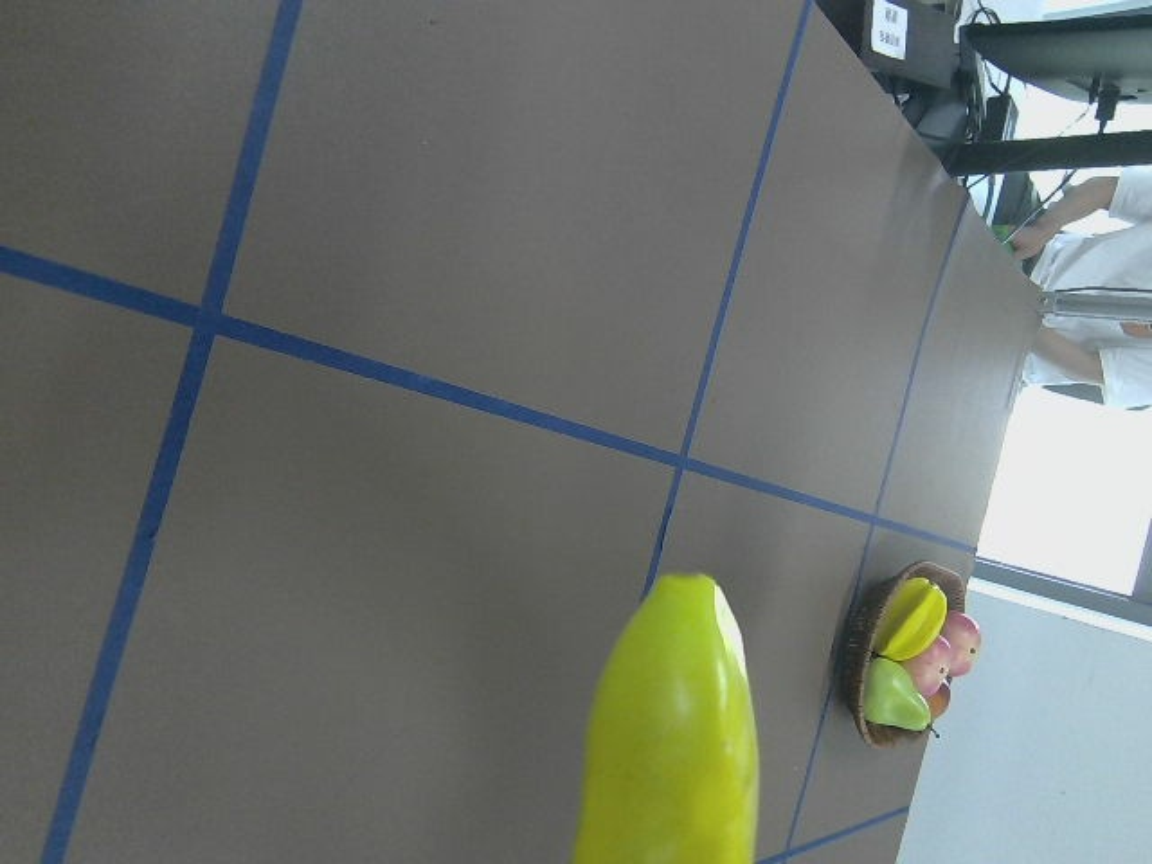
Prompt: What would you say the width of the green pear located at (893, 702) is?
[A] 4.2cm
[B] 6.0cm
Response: [B] 6.0cm

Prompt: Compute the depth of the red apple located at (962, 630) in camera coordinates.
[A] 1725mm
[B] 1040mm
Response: [B] 1040mm

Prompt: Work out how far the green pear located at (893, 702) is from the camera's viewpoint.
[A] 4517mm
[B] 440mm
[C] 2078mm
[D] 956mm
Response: [D] 956mm

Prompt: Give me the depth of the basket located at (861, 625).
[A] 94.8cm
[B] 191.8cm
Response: [A] 94.8cm

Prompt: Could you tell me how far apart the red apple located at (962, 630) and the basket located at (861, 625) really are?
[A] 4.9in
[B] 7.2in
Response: [B] 7.2in

